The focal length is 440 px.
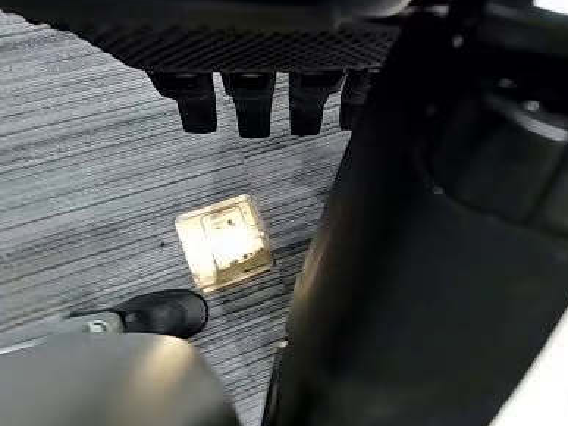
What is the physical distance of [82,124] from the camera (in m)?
0.612

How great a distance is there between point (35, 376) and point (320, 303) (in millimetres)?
69

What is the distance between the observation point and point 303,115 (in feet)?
0.520

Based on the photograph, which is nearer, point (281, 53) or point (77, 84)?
point (281, 53)

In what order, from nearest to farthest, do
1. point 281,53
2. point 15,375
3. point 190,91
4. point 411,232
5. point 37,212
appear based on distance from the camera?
point 411,232
point 281,53
point 15,375
point 190,91
point 37,212

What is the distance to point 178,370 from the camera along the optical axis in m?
0.110

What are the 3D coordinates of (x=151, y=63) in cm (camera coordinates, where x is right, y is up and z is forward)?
(-2.6, 3.0, 8.7)

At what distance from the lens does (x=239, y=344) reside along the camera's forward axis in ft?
2.066

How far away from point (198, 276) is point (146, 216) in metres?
0.111

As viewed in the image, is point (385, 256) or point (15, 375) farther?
point (15, 375)

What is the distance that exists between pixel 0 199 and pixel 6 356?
0.567 meters

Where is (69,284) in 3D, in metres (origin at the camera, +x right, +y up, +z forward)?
(-0.281, -0.093, 0.591)

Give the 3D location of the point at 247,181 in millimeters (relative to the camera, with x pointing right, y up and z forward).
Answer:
(-53, 46, 651)

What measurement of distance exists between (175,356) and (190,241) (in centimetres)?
51.9

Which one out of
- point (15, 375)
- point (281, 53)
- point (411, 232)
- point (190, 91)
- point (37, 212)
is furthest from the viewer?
point (37, 212)

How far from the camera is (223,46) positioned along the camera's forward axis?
7.5 cm

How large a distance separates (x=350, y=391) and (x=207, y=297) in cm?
57.7

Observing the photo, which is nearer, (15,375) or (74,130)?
(15,375)

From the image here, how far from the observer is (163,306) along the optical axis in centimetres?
58.1

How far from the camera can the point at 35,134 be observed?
1.965 ft

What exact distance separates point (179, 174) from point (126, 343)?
0.533 metres

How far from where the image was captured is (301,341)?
0.236ft

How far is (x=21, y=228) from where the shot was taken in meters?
0.585
